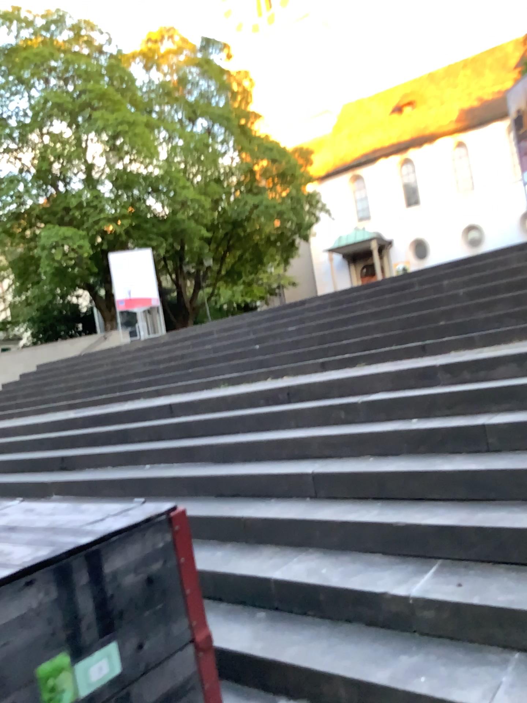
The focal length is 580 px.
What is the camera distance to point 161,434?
4723 millimetres

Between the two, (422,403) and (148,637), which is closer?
(148,637)

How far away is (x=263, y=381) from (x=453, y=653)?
3.14m

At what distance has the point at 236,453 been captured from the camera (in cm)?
382

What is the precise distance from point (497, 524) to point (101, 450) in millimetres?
3424

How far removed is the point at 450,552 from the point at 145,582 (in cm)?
130

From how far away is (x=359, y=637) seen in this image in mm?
2170

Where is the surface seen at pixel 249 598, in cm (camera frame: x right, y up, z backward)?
(-6, -116, -264)

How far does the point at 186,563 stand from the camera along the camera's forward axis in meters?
1.83

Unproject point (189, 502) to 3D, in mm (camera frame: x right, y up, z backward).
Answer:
(-447, -973, -3557)

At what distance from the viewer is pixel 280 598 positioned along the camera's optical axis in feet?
8.28

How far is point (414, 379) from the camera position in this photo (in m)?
3.75

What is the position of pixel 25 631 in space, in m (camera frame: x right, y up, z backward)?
(-0.57, -0.69, -1.40)

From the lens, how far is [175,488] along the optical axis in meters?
3.88

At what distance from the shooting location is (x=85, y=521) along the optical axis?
1795 millimetres

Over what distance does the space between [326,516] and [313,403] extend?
4.36ft

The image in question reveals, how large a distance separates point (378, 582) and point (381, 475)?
0.74 metres

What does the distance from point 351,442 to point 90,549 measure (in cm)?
206

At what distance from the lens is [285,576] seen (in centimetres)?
255
